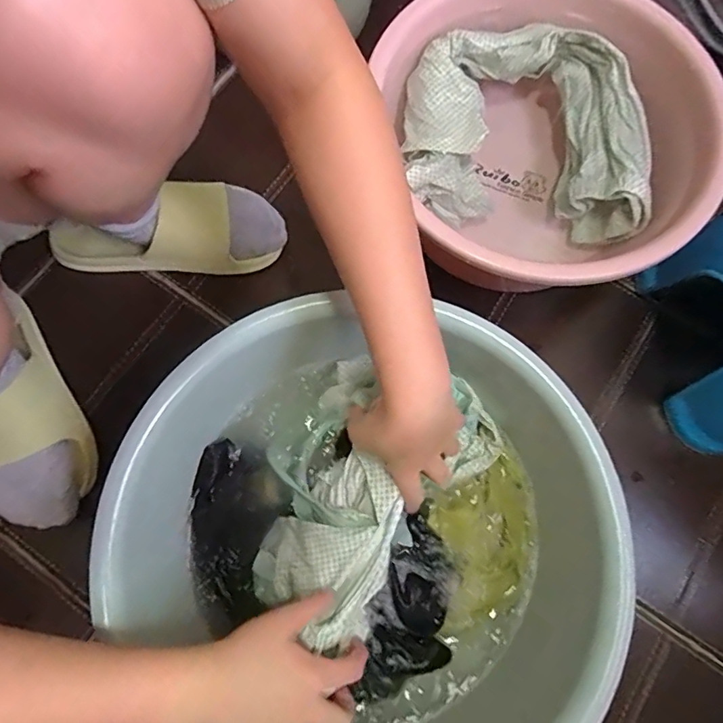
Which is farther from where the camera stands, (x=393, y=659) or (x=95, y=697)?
(x=393, y=659)

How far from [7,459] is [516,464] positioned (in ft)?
1.591

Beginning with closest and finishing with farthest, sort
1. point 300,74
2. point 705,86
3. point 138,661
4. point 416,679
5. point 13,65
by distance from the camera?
point 13,65, point 300,74, point 138,661, point 416,679, point 705,86

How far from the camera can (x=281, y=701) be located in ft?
1.131

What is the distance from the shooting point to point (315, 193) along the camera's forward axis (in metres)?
0.301

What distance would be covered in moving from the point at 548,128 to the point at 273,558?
0.528m

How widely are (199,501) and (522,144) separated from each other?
501 mm

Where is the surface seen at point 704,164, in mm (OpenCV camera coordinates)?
(327, -188, 477)

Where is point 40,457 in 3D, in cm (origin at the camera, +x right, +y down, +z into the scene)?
(-31.3, 9.4, 48.6)

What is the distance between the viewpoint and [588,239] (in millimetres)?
517

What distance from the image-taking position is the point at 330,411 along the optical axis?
48.5 cm

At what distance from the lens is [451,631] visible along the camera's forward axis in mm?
442

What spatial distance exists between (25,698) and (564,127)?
64.3 centimetres

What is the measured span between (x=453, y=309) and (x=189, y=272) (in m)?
0.312

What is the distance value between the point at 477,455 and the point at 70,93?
404mm

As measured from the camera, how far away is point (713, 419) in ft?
1.671

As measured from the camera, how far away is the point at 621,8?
0.515 metres

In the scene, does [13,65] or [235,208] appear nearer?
[13,65]

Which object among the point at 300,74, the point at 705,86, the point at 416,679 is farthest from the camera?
the point at 705,86

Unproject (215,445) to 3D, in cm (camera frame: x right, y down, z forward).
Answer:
(-13.6, 7.9, 46.6)

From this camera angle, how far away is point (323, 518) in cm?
44.3

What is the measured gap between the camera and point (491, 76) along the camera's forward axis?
53.1cm

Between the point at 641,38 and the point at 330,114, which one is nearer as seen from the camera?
the point at 330,114
